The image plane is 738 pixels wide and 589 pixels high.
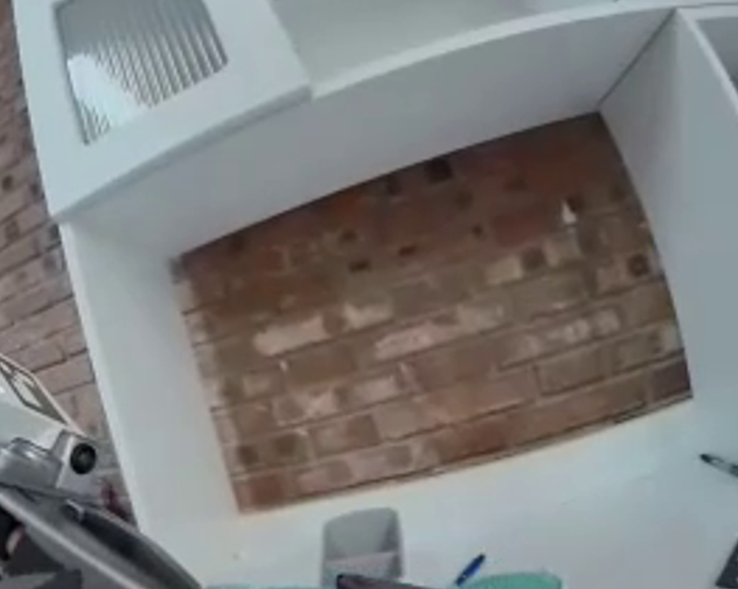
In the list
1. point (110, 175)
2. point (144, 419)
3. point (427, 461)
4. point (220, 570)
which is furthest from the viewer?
point (427, 461)

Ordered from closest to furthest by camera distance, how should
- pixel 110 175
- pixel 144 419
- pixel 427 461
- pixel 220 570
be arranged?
pixel 110 175
pixel 144 419
pixel 220 570
pixel 427 461

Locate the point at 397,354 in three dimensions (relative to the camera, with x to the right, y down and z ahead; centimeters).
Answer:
(4.5, 9.2, 67.4)

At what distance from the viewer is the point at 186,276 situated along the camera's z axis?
0.689 metres

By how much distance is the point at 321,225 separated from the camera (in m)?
0.699

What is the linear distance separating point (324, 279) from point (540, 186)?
1.231 feet

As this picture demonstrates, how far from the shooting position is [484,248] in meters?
0.697

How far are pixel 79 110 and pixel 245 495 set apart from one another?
24.53 inches

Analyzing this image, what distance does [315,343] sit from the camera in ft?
2.214

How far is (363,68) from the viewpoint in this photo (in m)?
0.400

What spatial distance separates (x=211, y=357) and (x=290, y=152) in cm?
37.2

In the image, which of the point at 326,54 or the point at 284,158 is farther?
the point at 326,54

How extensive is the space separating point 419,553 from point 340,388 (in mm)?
272

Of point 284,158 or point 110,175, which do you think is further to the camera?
point 284,158

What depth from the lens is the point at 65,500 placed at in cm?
15.6

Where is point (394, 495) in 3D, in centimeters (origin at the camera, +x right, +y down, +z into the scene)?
(4.7, 27.2, 56.3)

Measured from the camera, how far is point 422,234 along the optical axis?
2.291 feet

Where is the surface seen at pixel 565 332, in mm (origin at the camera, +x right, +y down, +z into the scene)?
(306, 51, 682)

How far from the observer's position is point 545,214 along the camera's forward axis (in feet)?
2.312

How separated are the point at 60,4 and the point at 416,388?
74.0cm

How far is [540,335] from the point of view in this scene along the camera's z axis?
681mm

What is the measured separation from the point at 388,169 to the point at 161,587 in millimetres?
595

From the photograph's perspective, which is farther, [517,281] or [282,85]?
[517,281]
